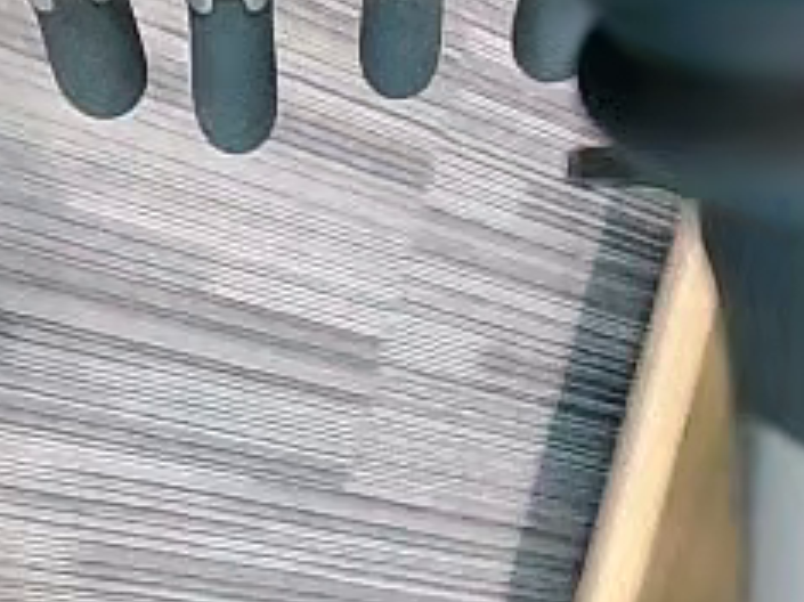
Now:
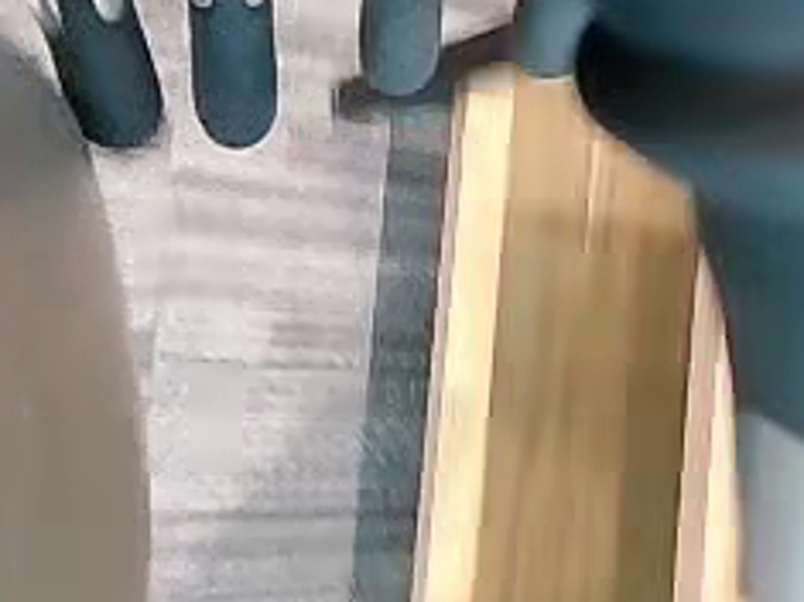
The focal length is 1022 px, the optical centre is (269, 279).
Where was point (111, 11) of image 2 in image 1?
on the gripper
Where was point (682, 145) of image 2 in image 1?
on the gripper
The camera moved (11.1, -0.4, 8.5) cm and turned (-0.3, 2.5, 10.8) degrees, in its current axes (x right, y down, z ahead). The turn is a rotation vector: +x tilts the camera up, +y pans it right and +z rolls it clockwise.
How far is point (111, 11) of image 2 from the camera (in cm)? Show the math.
In image 1: it moves with the camera, so can't triangulate
Estimated depth ≈ 14.7 cm
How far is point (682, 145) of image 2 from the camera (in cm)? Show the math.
In image 1: it moves with the camera, so can't triangulate
Estimated depth ≈ 5.6 cm
